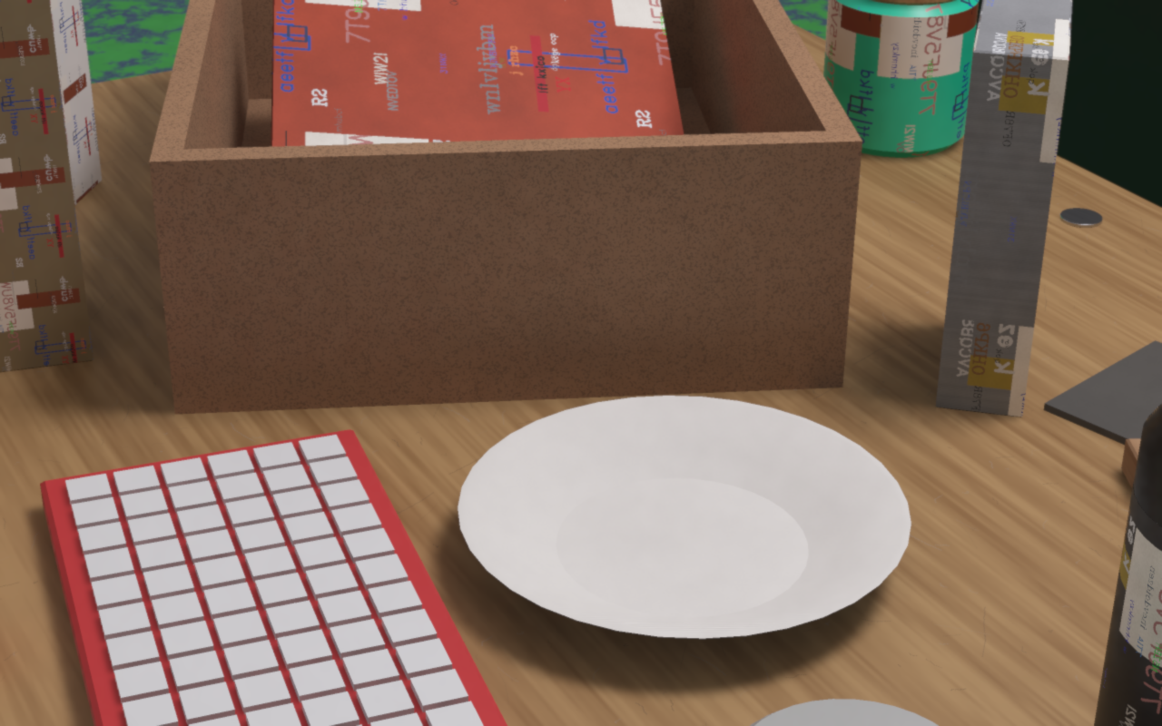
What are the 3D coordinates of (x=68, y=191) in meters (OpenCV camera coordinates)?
(-0.227, -0.076, 0.877)

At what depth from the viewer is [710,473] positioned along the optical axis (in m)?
0.823

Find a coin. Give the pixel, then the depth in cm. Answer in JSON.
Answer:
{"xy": [1080, 218], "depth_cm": 106.7}

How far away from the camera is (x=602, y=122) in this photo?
3.523 feet

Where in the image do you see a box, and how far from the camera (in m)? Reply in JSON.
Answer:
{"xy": [1003, 203], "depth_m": 0.834}

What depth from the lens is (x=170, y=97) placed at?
88.5 cm

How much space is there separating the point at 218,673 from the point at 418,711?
0.236 ft

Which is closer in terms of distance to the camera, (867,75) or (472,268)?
(472,268)

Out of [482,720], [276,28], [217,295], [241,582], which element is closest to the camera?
[482,720]

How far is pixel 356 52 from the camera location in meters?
1.077

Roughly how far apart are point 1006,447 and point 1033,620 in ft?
0.421

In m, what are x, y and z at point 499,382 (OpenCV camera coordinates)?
(-0.036, 0.009, 0.883)

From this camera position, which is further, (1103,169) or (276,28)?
(1103,169)

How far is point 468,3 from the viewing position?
1120 mm

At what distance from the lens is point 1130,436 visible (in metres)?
0.856

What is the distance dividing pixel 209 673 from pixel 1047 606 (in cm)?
31.3

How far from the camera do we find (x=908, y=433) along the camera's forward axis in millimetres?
865

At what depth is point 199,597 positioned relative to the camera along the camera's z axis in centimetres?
72.7

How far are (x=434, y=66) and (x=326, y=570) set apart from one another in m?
0.418
